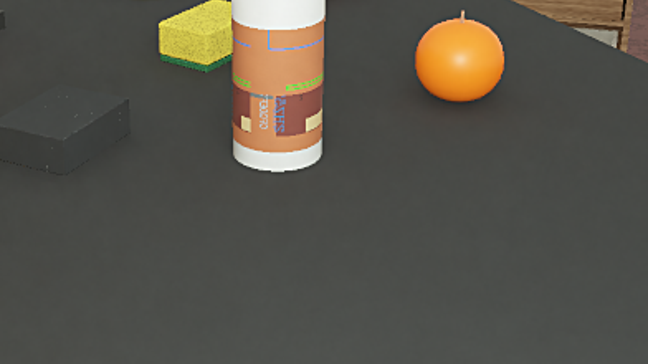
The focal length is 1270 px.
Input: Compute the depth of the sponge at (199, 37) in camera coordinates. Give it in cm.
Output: Around 113.2 cm.
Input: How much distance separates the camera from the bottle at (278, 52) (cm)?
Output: Around 92.0 cm.
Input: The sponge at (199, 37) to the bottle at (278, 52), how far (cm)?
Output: Around 22.9 cm.
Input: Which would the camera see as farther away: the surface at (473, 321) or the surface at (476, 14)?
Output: The surface at (476, 14).
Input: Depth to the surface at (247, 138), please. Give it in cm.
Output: Around 95.8 cm.
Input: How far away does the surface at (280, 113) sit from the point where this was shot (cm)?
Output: Around 94.1 cm.
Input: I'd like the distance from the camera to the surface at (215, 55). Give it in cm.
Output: Around 114.6 cm.
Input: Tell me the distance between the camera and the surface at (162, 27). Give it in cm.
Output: Around 115.1 cm.
